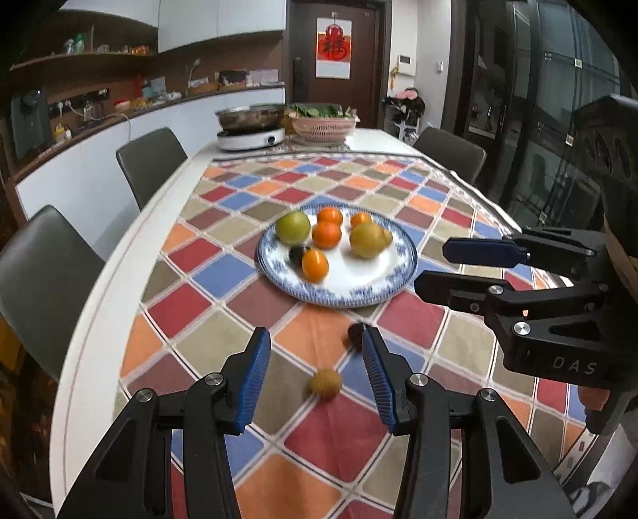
Q1. Estimate depth: the point at [220, 171]. (in meters)
A1. about 0.597 metres

Q2. Estimate depth: the plate at pixel [359, 295]. (in meters)
A2. about 0.267 metres

Q3. Estimate depth: the brown fruit at pixel [325, 383]. (in meters)
A3. about 0.184 metres

